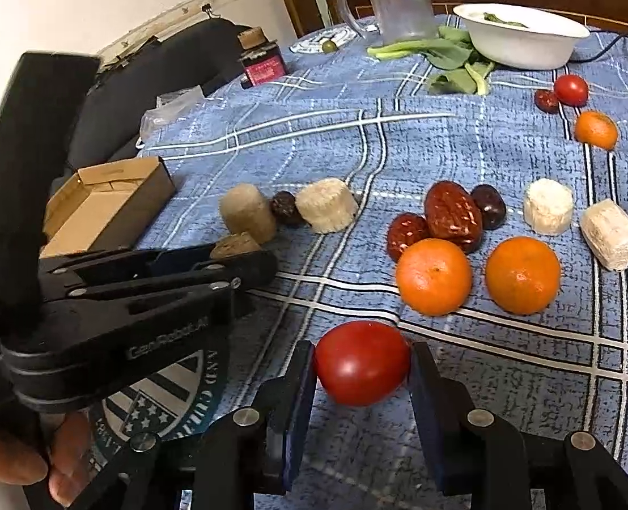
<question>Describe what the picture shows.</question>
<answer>A black gripper holds a red tomato above a blue patterned cloth scattered with small oranges, dark red dried fruits and pale cylindrical pieces, while another black gripper device reaches in from the left.</answer>
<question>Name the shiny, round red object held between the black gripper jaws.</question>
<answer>A tomato</answer>
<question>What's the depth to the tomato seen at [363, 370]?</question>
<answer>Approximately 10.0 cm.</answer>
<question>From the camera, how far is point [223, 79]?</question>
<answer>Somewhere near 114.1 cm.</answer>
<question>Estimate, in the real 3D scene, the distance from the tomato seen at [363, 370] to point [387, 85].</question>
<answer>Close to 31.2 cm.</answer>
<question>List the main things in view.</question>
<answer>Grippers, tomatoes, small oranges, dark red dried fruits, pale cylindrical pieces, leafy greens, a white bowl, a cardboard box, a patterned cloth</answer>
